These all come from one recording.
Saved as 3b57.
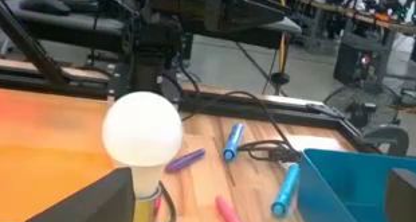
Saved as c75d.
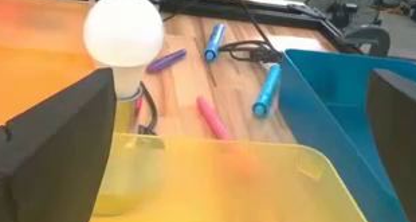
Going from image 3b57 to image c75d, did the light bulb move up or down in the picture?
Up
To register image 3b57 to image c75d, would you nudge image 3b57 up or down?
Up
